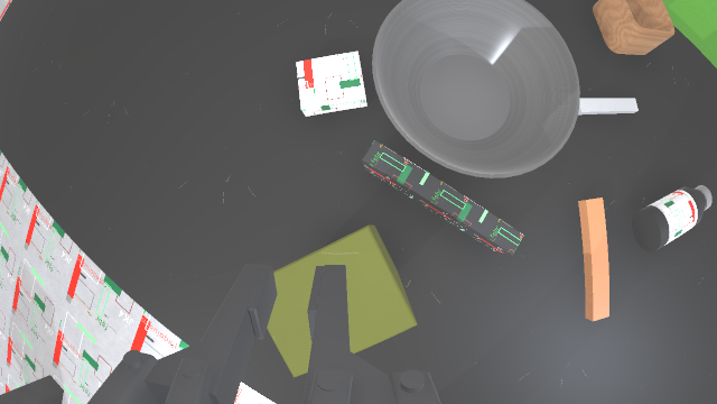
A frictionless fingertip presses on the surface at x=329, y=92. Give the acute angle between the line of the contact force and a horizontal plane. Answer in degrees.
90
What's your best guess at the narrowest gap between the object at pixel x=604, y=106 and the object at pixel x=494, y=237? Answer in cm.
16
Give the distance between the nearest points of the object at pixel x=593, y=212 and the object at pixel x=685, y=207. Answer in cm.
5
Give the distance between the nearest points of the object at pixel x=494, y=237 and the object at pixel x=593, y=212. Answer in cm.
9
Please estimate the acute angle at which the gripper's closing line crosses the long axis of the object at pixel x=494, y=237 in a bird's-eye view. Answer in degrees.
33
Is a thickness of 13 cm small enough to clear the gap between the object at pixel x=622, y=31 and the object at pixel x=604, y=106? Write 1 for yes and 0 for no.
0
